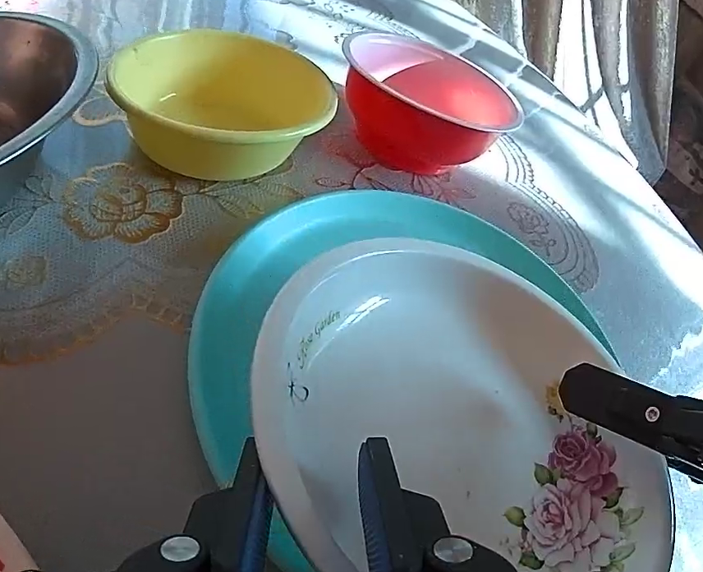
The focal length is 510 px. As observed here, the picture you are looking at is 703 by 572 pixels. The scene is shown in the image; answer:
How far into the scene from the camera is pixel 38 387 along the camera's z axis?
0.145 m

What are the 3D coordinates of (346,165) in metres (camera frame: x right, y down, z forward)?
(-0.002, -0.068, 0.282)

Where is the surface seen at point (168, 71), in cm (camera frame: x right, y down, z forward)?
(-10.0, -12.2, 25.2)

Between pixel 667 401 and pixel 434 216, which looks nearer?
pixel 667 401

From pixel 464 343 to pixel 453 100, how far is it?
0.209 metres

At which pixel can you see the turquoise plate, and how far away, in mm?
(239, 279), 191 mm

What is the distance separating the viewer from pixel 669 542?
0.127 m

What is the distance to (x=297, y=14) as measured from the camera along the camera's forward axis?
1.417 ft

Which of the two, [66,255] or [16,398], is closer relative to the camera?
[16,398]

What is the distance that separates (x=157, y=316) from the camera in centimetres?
18.0

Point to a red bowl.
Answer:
(432, 103)

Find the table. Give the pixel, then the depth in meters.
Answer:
(75, 337), 0.163 meters

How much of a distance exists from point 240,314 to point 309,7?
39.7 centimetres

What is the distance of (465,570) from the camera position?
7.1cm

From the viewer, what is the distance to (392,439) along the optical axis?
0.152 m

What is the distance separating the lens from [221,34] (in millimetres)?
263

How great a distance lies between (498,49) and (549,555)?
23.10 inches

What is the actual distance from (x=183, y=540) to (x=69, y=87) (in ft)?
0.633

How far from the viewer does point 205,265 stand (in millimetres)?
203

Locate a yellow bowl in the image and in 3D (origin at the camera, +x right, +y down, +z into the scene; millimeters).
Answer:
(222, 103), at (-73, -108, 276)

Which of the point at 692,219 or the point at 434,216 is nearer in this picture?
the point at 434,216
